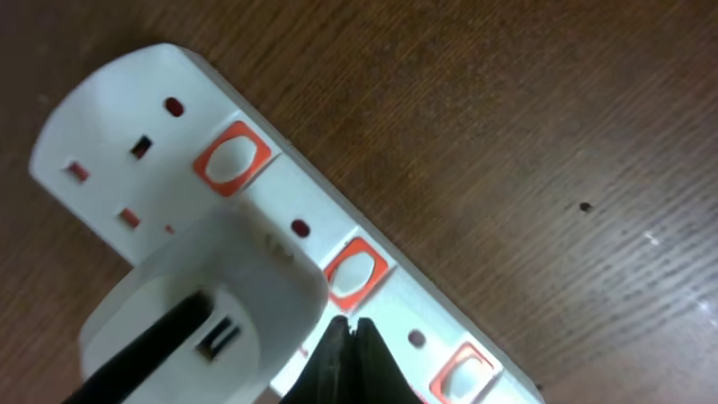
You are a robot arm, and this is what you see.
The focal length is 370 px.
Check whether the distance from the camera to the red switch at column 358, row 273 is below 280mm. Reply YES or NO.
YES
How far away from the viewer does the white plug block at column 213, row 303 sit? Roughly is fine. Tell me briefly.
It's roughly 89mm from the lens.
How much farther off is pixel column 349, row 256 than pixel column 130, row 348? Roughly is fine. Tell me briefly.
By about 48mm.
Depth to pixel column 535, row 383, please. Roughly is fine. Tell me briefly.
Looks like 153mm.
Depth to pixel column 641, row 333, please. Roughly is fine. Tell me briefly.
146mm, roughly.
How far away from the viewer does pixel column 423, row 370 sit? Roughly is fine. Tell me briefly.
The camera is 127mm from pixel column 423, row 370.
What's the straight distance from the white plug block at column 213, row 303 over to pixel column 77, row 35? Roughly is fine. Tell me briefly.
About 126mm, straight-line.
